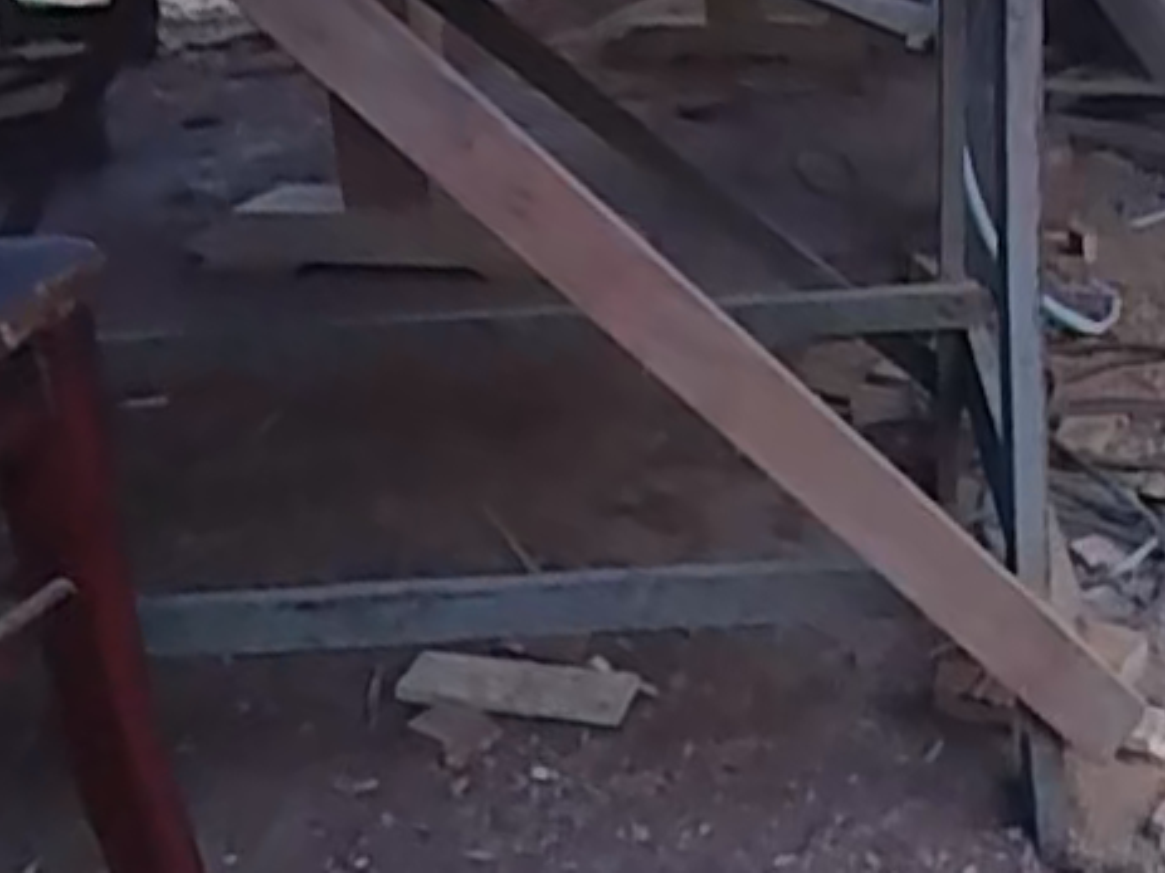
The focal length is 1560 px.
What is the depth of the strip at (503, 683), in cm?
115.1
